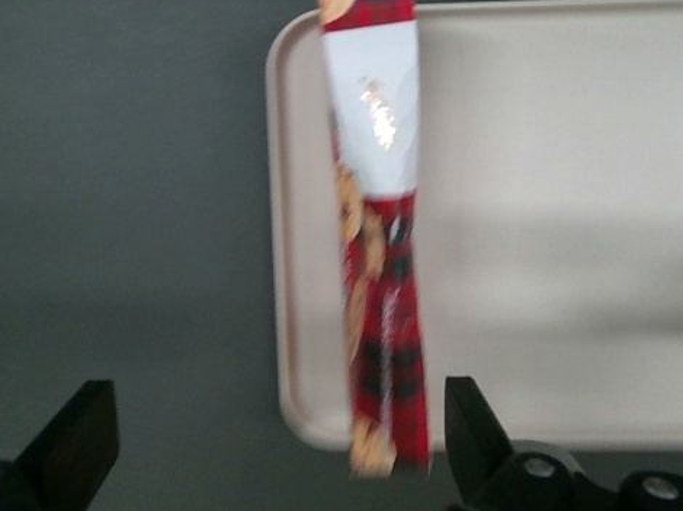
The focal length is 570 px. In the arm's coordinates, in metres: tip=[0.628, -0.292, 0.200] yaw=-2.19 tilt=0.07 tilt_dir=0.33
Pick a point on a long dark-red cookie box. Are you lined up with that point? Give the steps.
Long dark-red cookie box: at (378, 222)
Spot straight below the gripper: (314, 246)
Error right in the image ~ 0.035 m
Error up in the image ~ 0.031 m
Image right, in the arm's axes = (cos(yaw), sin(yaw)) = (cos(-2.19), sin(-2.19)) = (-0.580, -0.814)
Image up, in the arm's axes = (-sin(yaw), cos(yaw)) = (0.814, -0.580)
Move = error right * image right + error up * image up = 0.035 * (-0.580, -0.814) + 0.031 * (0.814, -0.580) = (0.005, -0.046) m
Target = tip + move = (0.628, -0.292) + (0.005, -0.046) = (0.633, -0.338) m
Length of the move = sqrt(0.005**2 + (-0.046)**2) = 0.046 m
Lined up (within 0.02 m)? 0.046 >= 0.02, so no
